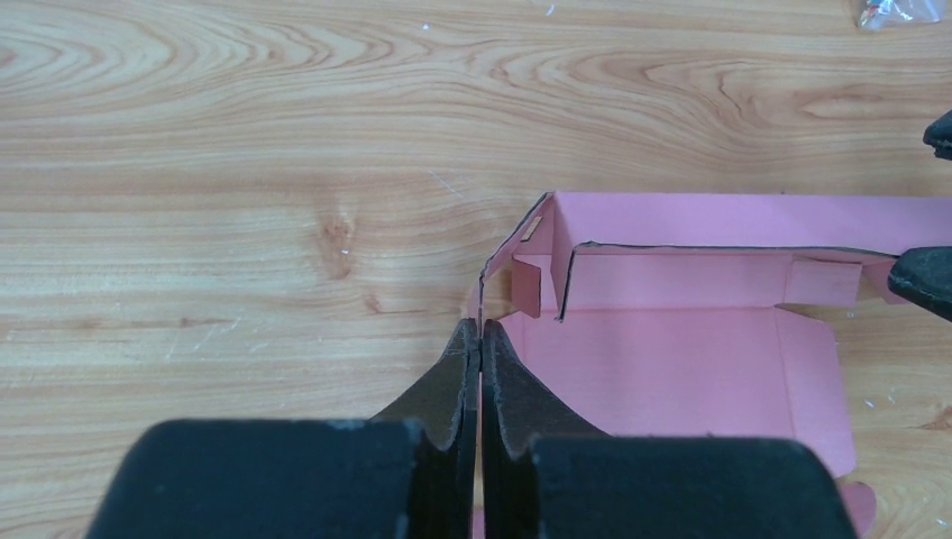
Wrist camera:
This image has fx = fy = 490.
the pink cardboard at (652,334) sideways distance from gripper: right 2.9 in
the pink cardboard at (652,334) depth from viewpoint: 8.3 in
